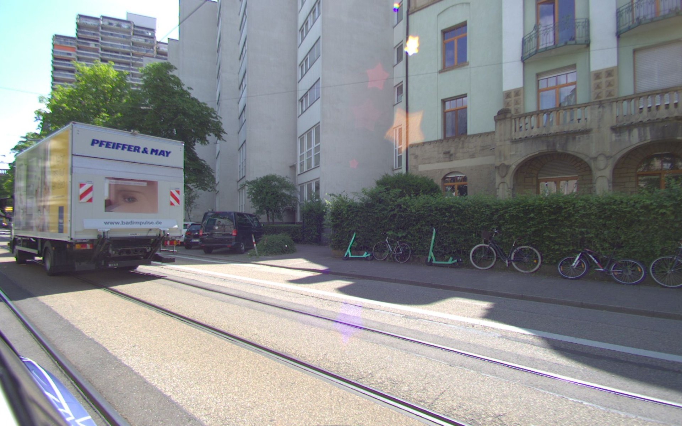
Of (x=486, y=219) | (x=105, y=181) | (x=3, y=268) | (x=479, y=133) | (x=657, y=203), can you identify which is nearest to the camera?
(x=105, y=181)

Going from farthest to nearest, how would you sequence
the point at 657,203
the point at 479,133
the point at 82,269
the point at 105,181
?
the point at 479,133 > the point at 82,269 > the point at 657,203 > the point at 105,181

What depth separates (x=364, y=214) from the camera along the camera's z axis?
42.6 feet

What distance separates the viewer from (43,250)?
10.8 m

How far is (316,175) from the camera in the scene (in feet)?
79.0

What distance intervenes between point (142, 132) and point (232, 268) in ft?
17.1

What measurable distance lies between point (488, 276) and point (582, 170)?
754 centimetres

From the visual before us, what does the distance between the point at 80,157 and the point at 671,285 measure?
12.5 metres

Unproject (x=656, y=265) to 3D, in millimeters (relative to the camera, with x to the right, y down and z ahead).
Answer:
(6903, 1120, 7630)

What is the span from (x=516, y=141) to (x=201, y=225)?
1155 cm

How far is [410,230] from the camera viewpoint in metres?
12.0

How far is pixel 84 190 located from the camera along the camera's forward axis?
281 inches

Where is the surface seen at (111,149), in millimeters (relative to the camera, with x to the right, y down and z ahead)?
(-4607, -1243, 7268)

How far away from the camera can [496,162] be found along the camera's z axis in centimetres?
1579

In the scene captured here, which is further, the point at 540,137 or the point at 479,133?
the point at 479,133

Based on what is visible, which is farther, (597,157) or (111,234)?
(597,157)

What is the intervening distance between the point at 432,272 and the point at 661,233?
16.6 feet

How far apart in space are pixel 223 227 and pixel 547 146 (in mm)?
13352

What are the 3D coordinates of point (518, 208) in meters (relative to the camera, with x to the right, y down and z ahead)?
(4.97, -0.09, 9.66)

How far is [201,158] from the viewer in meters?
8.94

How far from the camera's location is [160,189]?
8103 mm

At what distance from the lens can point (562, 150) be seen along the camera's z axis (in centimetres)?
1234

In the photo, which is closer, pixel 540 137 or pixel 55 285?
pixel 55 285
